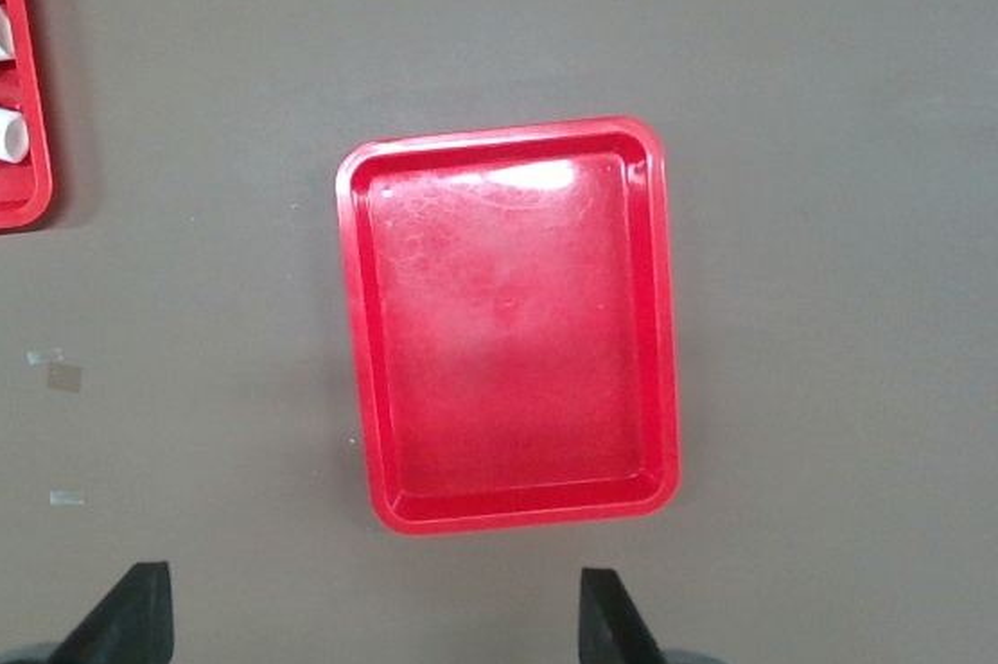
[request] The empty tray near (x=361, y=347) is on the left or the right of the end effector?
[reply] left
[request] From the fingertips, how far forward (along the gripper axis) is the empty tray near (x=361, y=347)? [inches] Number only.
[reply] 16.3
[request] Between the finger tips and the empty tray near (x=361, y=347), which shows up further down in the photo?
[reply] the finger tips
